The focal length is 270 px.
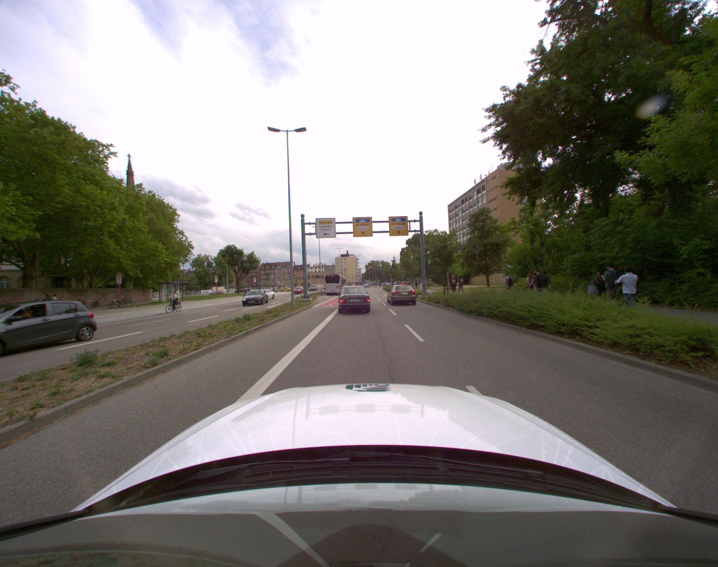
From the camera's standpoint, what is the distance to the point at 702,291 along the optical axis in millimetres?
8917

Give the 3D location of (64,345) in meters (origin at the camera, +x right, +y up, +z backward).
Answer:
(-9.56, -2.01, -8.58)

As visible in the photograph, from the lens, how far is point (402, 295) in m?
17.9

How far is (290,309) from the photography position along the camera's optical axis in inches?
631

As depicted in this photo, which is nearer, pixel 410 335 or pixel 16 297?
pixel 410 335

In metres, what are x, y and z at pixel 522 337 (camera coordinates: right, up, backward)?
(4.08, -1.42, -6.93)

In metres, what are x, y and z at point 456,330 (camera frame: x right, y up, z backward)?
(2.84, -1.46, -8.21)

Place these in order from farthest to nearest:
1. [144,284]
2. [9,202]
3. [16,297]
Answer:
[144,284], [16,297], [9,202]

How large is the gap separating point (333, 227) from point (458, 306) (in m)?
14.5

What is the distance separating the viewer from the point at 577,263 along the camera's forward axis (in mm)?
14477

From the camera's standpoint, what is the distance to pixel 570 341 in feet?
19.6

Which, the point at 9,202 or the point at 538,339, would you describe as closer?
the point at 538,339

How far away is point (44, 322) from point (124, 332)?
325 cm

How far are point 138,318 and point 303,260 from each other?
1257 cm

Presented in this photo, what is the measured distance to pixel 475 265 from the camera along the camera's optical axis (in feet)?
122

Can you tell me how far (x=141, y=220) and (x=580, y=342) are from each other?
37555mm

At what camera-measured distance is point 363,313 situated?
44.8ft

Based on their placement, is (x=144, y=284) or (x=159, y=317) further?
(x=144, y=284)

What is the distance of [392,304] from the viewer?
18.6 meters

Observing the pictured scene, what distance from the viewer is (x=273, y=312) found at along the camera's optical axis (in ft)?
47.3

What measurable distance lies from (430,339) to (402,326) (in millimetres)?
2327

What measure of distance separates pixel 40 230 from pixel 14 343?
65.6 feet

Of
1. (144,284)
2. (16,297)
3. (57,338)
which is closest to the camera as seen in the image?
(57,338)
